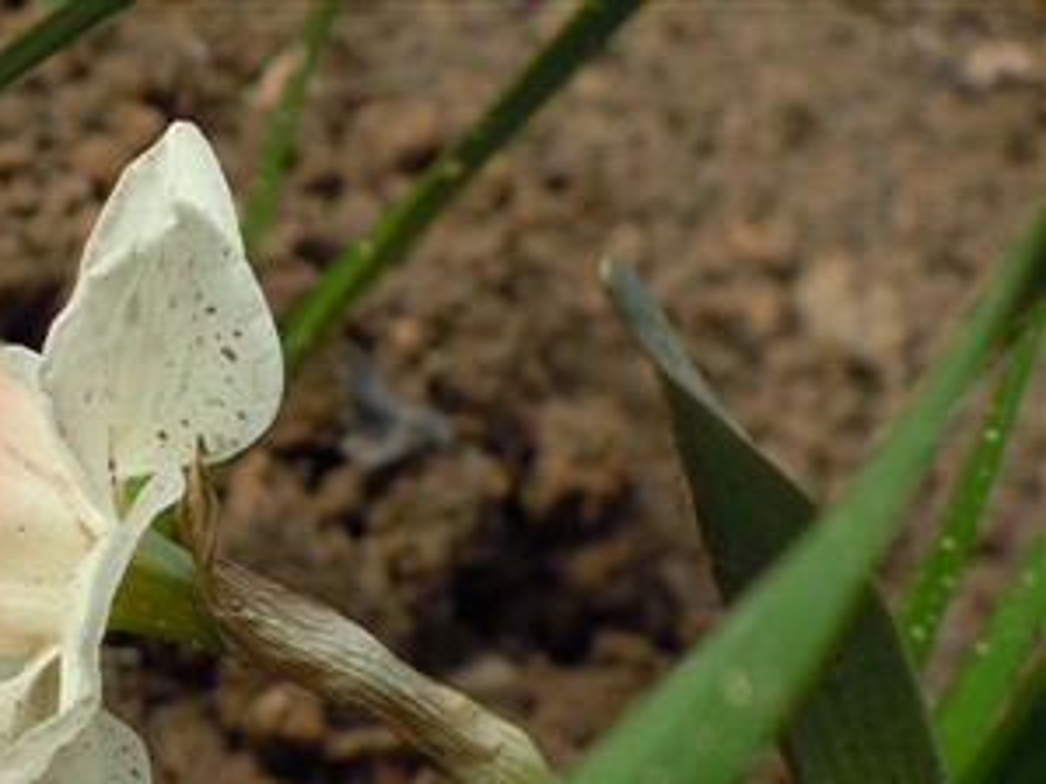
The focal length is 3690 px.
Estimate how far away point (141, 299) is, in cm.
31.2
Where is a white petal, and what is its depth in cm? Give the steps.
Location: (166, 323)
Edge pixels: (148, 470), (187, 127)
Apparent span = √((187 - 148)² + (470 - 127)²) = 345 px
True span ≈ 2.9 cm
Depth = focal length × true span / apparent span = 3690 × 2.9 / 345 = 31.0 cm
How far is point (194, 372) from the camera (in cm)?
31.3
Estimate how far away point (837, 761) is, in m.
0.320
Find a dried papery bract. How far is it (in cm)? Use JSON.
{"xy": [358, 670], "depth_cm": 31.4}
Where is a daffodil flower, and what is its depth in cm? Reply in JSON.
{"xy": [22, 544], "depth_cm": 31.4}
